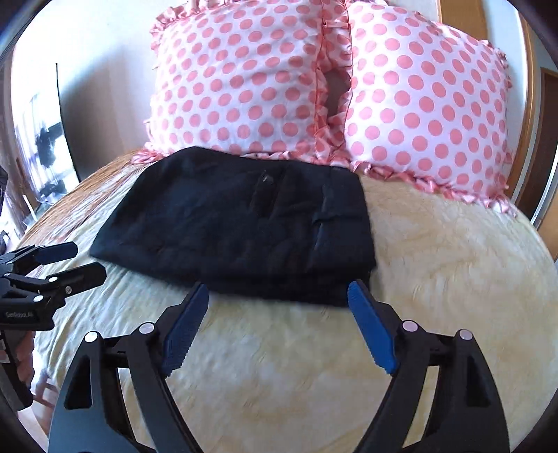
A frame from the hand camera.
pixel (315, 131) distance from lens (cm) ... 37.9
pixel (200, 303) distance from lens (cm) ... 9.6
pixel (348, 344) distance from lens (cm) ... 14.1
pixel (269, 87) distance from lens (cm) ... 34.5
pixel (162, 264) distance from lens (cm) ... 16.4
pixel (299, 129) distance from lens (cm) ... 37.4
